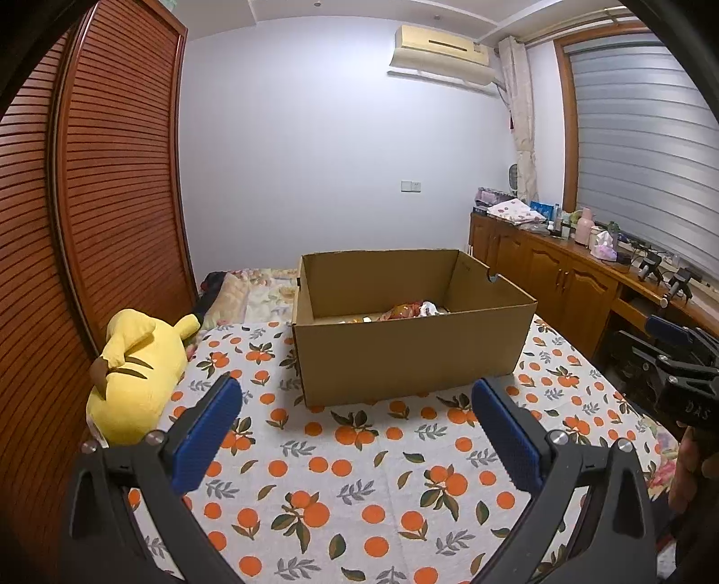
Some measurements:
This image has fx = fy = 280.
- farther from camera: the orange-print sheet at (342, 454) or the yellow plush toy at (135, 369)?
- The yellow plush toy.
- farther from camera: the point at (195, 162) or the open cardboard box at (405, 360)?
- The point at (195, 162).
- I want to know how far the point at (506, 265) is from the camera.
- 184.4 centimetres.
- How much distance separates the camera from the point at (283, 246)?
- 213.3 centimetres.
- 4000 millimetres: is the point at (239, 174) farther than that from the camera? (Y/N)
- N.
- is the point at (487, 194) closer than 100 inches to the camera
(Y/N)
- Y.
